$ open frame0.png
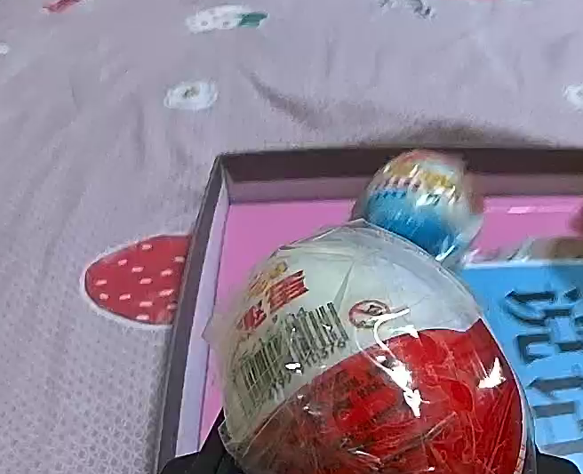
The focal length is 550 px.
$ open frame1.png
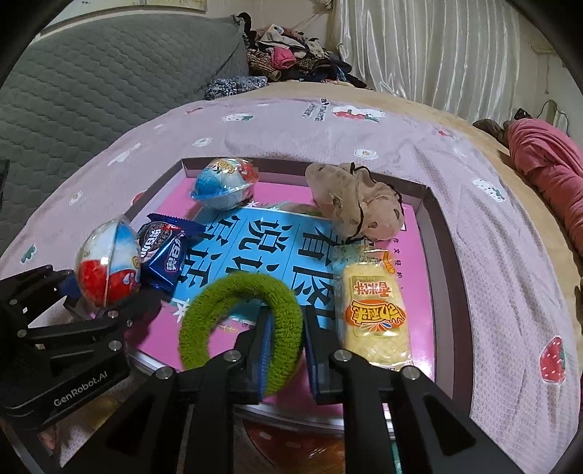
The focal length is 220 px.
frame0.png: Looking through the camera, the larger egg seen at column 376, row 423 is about 74mm away.
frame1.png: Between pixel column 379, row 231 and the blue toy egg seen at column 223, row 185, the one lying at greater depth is the blue toy egg seen at column 223, row 185.
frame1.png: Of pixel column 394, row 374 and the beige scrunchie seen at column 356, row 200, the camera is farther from the beige scrunchie seen at column 356, row 200.
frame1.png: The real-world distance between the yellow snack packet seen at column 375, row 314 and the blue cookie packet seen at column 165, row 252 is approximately 155mm.
